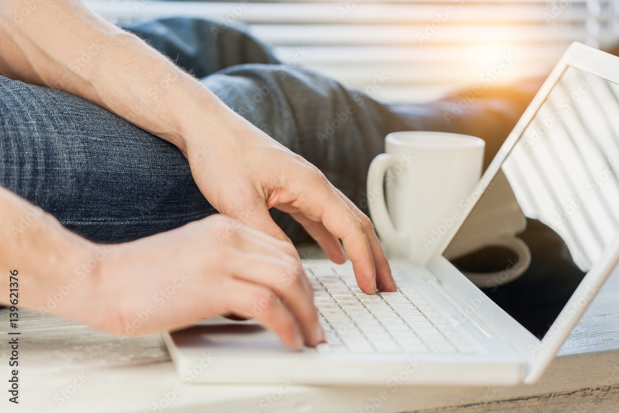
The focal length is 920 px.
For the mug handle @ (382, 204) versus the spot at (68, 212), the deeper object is the mug handle @ (382, 204).
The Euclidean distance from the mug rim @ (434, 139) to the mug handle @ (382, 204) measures 3.1 inches.
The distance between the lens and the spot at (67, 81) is 26.3 inches.
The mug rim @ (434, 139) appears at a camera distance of 30.3 inches.
